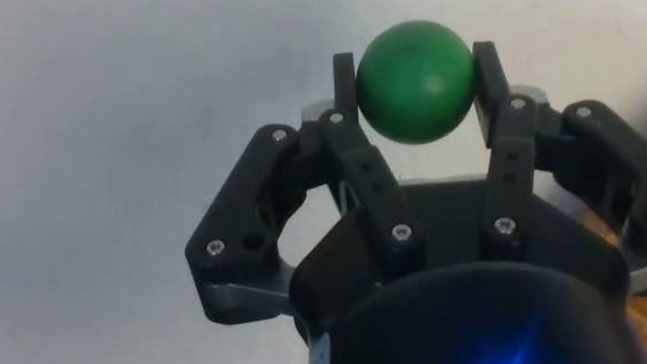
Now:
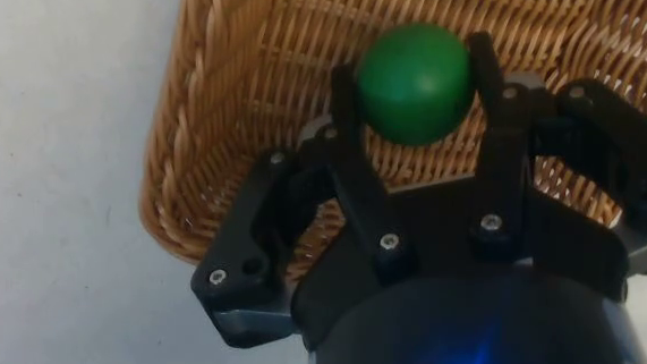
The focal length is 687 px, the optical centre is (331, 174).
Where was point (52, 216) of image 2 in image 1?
hidden
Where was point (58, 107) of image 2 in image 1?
hidden
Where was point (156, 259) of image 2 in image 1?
hidden
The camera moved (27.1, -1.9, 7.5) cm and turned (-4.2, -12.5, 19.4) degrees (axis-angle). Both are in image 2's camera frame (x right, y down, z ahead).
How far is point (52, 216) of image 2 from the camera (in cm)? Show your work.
Same point in image 1: hidden, so can't triangulate
Estimated depth ≈ 35.1 cm
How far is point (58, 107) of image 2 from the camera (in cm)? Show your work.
Same point in image 1: hidden, so can't triangulate
Estimated depth ≈ 31.3 cm
